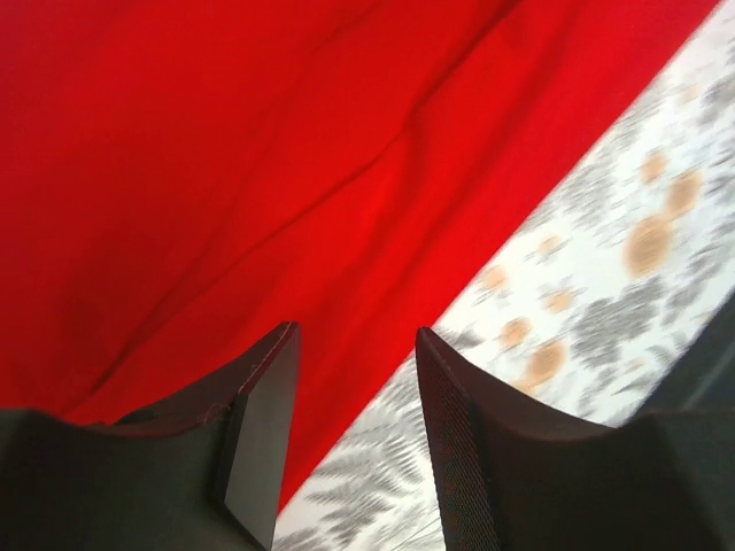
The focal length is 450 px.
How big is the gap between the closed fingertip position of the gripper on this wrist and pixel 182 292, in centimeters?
9.0

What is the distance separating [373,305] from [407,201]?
2.17 inches

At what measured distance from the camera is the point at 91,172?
170 millimetres

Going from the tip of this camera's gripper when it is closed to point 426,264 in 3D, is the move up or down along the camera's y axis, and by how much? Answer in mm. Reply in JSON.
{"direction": "up", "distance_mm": 26}

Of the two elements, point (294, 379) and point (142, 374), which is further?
point (142, 374)

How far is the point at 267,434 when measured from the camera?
9.7cm

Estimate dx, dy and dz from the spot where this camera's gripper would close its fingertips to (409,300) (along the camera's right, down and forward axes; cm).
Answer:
(2.8, -0.7, 8.9)

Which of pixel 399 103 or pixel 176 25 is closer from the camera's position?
pixel 176 25

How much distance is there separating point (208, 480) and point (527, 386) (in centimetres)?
27.7

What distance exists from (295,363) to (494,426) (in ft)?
0.259

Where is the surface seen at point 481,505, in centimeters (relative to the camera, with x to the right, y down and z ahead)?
(1.8, 3.3, 6.6)

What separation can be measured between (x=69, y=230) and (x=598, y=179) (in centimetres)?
27.9

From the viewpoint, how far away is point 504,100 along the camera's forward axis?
0.225 meters

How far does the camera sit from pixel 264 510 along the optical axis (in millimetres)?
96

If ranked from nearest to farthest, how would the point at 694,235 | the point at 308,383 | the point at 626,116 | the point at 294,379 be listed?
the point at 294,379, the point at 308,383, the point at 626,116, the point at 694,235

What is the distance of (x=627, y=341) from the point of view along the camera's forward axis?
0.324 meters

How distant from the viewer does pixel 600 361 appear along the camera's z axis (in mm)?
320

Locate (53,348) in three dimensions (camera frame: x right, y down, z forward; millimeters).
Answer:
(-127, 29, 185)

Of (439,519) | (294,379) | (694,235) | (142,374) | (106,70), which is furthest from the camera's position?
(694,235)

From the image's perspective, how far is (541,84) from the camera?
23.0 cm

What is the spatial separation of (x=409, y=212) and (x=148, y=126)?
0.122 meters

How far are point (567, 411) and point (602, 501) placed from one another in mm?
321

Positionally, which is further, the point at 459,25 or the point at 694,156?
the point at 694,156

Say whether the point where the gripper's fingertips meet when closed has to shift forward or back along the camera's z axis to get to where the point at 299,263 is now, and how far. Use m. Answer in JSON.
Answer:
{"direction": "forward", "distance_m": 0.062}

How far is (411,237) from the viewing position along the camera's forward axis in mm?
230

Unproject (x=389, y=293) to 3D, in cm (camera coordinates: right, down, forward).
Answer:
(1.6, 0.7, 23.3)

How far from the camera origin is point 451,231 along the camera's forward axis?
0.237 metres
